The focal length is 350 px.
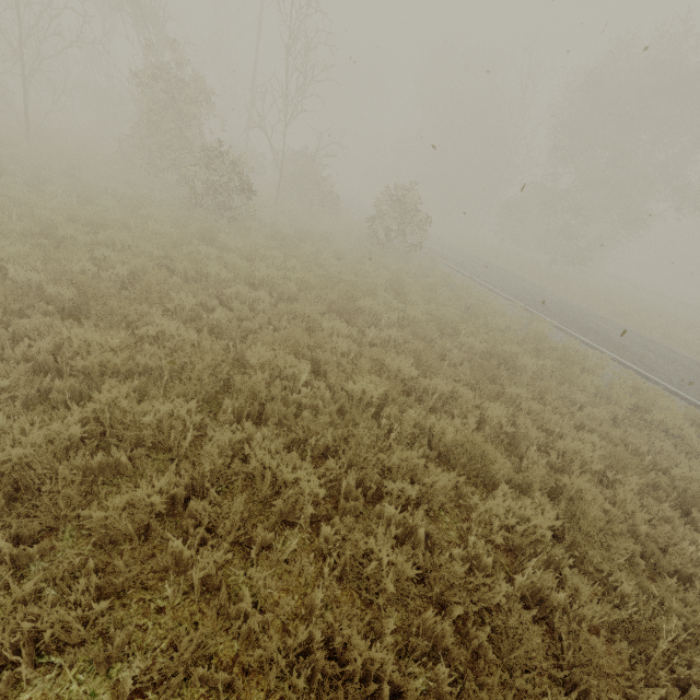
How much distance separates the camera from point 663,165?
25.1m

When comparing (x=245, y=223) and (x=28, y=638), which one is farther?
(x=245, y=223)

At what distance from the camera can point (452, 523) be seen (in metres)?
4.32

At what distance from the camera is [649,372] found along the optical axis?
11.4 metres

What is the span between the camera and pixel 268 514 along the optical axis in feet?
12.2

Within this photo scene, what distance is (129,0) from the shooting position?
15305 millimetres

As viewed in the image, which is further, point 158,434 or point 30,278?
point 30,278

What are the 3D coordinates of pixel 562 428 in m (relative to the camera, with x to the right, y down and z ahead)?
(4.03, 1.48, 6.63)

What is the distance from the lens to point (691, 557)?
450 centimetres

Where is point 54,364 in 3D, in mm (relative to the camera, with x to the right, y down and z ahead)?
(-3751, 187, 4438)

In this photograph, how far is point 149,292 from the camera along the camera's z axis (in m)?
6.80

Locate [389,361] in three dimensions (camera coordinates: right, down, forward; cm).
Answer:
(71, 21, 627)

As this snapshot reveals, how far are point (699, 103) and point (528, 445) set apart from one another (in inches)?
1188

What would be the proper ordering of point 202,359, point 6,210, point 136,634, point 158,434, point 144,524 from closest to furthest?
point 136,634, point 144,524, point 158,434, point 202,359, point 6,210

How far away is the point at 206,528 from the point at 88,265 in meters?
5.89

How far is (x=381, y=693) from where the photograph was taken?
258 centimetres

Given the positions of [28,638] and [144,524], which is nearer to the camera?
[28,638]

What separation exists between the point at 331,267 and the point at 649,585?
35.0ft

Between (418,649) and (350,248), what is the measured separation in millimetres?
14692

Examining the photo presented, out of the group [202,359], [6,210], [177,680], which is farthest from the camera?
[6,210]

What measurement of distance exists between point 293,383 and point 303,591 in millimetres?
3109

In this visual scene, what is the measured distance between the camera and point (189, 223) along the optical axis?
11422 millimetres
